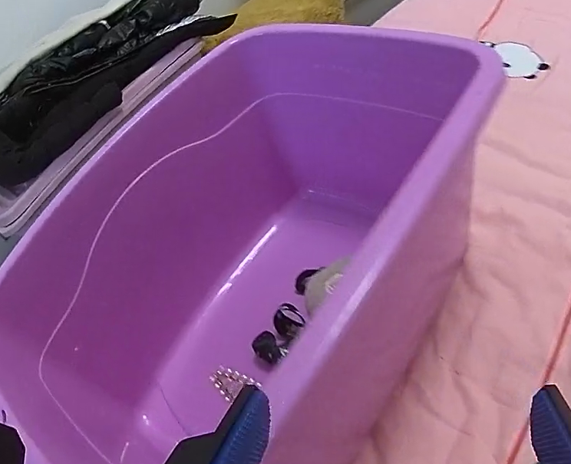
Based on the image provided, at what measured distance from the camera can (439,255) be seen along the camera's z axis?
0.308 meters

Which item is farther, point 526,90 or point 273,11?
point 273,11

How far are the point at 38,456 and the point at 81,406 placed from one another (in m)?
0.159

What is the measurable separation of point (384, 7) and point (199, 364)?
194.8cm

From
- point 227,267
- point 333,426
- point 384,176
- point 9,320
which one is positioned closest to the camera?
point 333,426

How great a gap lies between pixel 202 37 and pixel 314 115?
2.872 feet

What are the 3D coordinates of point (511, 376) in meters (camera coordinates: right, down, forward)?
(0.164, 0.106, 0.307)

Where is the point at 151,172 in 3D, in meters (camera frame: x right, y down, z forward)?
(-0.112, -0.050, 0.377)

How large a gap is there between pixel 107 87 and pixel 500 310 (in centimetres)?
95.6

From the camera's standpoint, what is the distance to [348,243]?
44.3 cm

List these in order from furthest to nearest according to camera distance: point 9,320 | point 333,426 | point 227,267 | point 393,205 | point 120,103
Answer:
point 120,103 → point 227,267 → point 9,320 → point 333,426 → point 393,205

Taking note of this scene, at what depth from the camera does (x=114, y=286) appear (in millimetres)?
371

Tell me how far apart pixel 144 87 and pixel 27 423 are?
961 millimetres

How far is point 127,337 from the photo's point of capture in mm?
386

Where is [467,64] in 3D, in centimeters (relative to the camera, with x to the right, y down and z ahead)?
(11.4, -11.4, 28.3)

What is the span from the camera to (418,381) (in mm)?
333

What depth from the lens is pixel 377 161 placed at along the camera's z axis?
0.414m

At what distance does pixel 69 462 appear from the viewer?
0.719ft

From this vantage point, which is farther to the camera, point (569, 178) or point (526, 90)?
point (526, 90)

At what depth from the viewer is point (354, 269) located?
19.2 cm

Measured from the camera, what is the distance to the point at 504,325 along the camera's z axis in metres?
0.334

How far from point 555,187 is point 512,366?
0.190 metres

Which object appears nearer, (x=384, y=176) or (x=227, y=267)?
(x=384, y=176)
